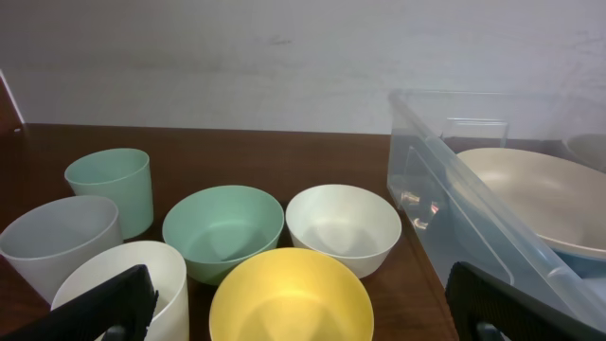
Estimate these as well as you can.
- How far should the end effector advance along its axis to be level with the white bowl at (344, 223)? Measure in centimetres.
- approx. 24.1 cm
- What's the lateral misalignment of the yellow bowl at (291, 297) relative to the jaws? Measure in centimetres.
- left: 1.1 cm
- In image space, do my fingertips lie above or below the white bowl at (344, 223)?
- below
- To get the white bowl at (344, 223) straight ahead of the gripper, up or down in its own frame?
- down
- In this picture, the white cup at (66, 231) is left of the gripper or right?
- left
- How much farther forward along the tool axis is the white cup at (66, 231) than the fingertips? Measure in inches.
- approx. 6.0 in
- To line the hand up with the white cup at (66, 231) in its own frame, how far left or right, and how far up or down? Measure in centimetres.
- left: 21.4 cm, down: 9.7 cm
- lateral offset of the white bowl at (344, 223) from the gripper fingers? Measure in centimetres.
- right: 5.0 cm
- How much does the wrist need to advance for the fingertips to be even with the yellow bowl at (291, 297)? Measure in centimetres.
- approx. 13.2 cm
